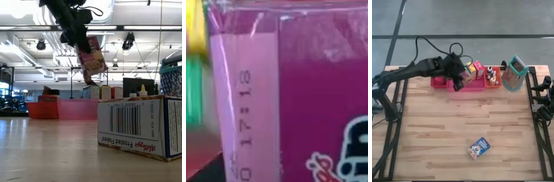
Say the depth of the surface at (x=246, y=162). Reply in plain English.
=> I'd say 6.0 centimeters.
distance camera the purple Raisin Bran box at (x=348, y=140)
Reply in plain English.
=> 5.9 centimeters, roughly.
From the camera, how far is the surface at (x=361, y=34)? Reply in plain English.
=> Close to 5.8 centimeters.
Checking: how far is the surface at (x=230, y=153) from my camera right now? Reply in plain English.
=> It's 6.1 centimeters away.
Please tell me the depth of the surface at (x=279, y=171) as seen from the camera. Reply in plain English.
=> I'd estimate 6.0 centimeters.
